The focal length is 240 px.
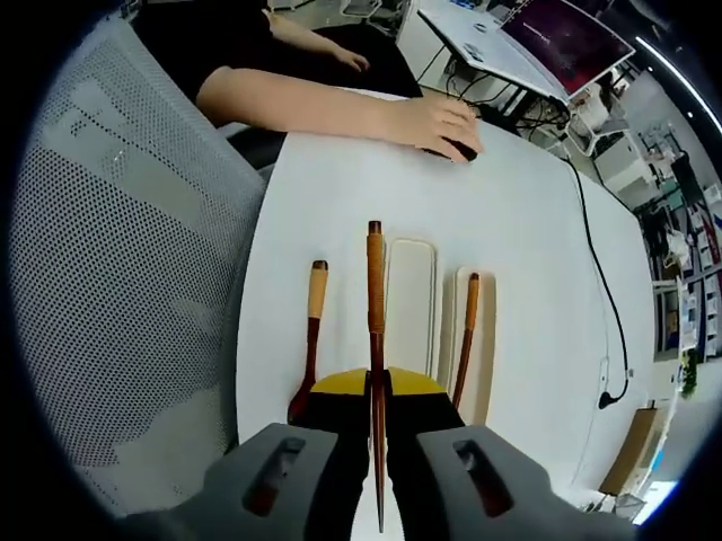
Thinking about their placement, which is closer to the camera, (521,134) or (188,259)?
(188,259)

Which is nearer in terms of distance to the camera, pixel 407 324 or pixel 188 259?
pixel 188 259

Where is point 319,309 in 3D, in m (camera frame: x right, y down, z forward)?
(-0.049, 0.041, 0.214)

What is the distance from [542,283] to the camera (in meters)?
0.273

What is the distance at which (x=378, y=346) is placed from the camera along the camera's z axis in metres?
0.124

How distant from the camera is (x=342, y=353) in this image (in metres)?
0.209

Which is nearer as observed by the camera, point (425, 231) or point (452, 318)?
point (452, 318)

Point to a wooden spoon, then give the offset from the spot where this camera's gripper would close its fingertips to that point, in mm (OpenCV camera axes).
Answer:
[309, 338], offset (-69, 12, 77)

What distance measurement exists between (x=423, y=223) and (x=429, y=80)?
1790 mm

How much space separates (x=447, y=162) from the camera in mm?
300

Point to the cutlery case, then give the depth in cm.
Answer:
[412, 287], 23.8 cm

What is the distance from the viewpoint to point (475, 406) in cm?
20.5

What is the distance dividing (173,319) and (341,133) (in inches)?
11.25

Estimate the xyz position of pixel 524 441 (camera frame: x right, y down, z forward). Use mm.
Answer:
(204, 239, 205)

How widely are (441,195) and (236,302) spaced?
271 mm

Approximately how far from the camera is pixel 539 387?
0.230 metres

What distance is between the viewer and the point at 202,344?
0.177 meters

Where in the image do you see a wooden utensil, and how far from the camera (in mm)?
(375, 326), 126 mm

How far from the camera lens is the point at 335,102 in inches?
9.73

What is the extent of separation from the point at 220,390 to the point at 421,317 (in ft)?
0.760

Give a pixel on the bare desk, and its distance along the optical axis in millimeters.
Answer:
(507, 214), 294 millimeters
